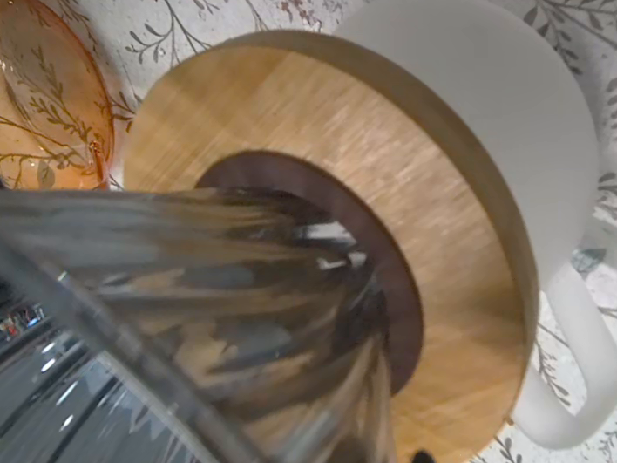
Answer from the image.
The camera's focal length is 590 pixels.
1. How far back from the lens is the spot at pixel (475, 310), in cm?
10.8 centimetres
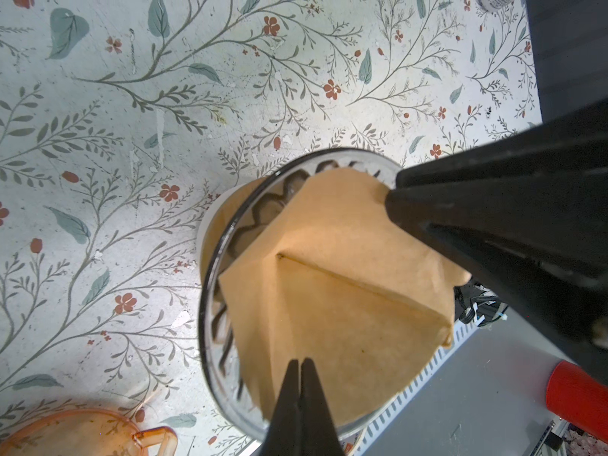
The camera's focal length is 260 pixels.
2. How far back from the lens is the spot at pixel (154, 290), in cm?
20.7 centimetres
